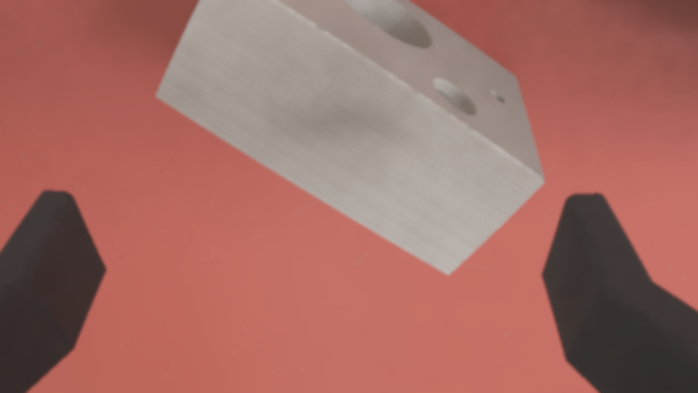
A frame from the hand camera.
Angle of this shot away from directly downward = 36°
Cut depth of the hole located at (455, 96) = 0.003 m
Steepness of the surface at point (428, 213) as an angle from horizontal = 0°
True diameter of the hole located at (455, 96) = 0.015 m
